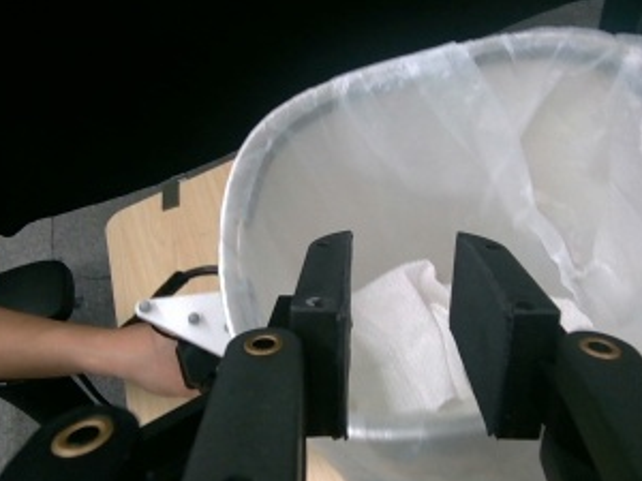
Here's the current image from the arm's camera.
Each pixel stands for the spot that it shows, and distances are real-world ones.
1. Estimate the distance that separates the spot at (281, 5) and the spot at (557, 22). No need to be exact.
99 centimeters or so.
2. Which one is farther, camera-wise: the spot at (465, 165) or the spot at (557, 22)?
The spot at (557, 22) is more distant.
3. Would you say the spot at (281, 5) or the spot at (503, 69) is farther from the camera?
Farther: the spot at (281, 5)
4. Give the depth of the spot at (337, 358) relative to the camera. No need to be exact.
7 centimeters or so.
